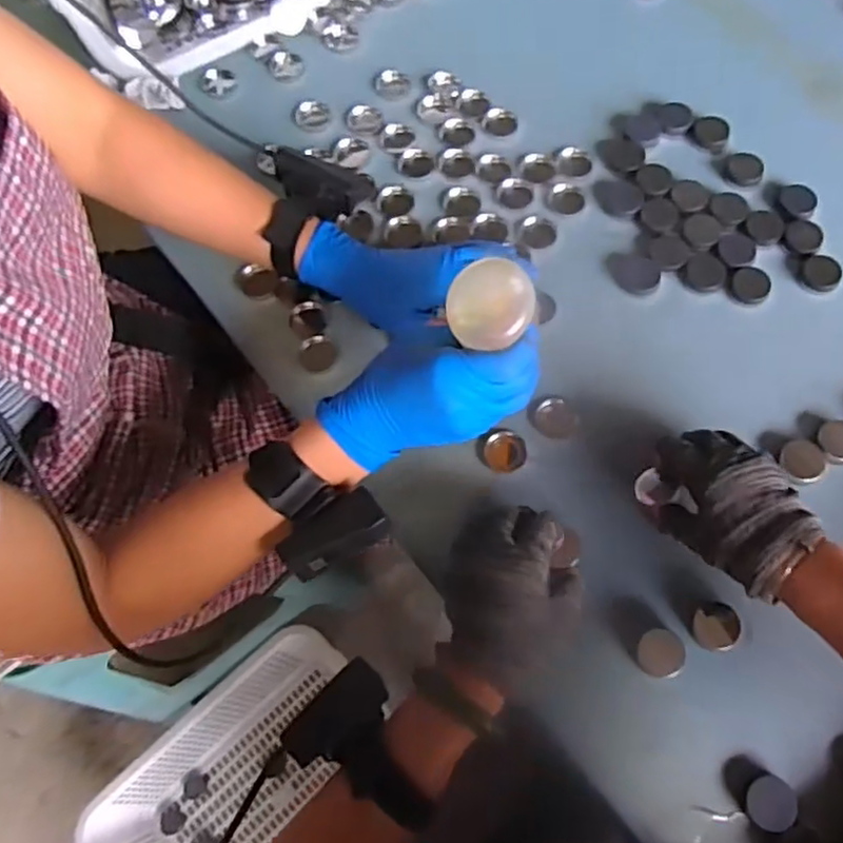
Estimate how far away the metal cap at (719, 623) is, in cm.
49.8
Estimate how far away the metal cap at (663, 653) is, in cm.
49.6
